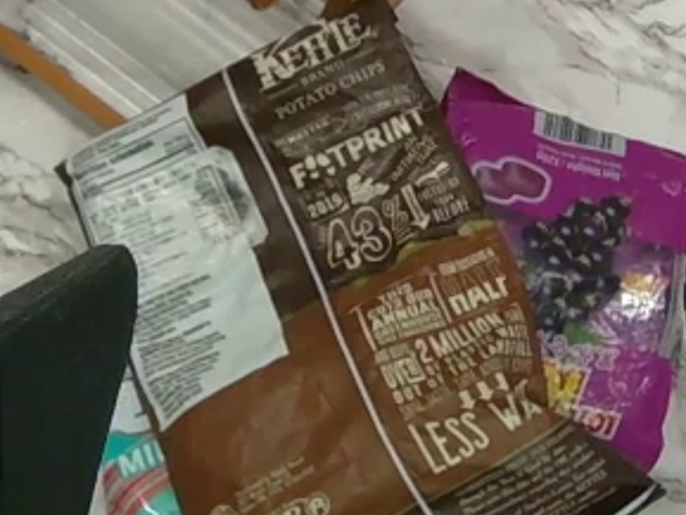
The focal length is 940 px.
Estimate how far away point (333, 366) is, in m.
0.366
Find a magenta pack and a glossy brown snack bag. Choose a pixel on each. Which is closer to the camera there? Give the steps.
Magenta pack: pixel (594, 205), depth ≈ 44.0 cm
Glossy brown snack bag: pixel (378, 473), depth ≈ 34.2 cm
Compare the depths: 34.2 < 44.0
Closer to the camera: glossy brown snack bag
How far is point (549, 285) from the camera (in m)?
0.416
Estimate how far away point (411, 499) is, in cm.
34.2
